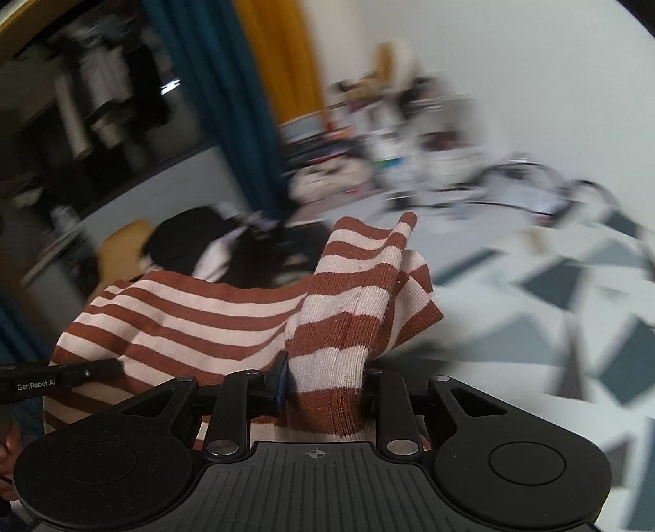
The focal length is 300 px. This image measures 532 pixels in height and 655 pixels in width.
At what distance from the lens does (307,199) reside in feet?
3.28

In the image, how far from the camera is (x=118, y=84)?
5.227 feet

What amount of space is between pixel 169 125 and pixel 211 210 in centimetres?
204.2

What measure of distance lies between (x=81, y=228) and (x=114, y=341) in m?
3.19

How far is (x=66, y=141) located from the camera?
209.9 centimetres

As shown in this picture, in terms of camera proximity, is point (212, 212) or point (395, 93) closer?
point (395, 93)

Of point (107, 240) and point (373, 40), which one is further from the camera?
point (107, 240)

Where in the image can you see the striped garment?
(196, 315)

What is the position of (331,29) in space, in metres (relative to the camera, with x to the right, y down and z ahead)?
(0.091, -1.129, 1.023)

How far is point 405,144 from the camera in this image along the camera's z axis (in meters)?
0.84

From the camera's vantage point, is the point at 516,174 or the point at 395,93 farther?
the point at 395,93

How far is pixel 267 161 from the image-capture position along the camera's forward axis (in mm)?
1186

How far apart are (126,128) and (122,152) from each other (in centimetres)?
37.9

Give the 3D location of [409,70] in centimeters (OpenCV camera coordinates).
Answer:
(32.8, -70.3, 80.5)

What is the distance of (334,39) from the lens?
105.3 cm

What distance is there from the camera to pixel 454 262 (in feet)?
1.62

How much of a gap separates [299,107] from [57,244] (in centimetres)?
233.4

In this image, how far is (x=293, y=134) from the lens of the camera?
46.52 inches
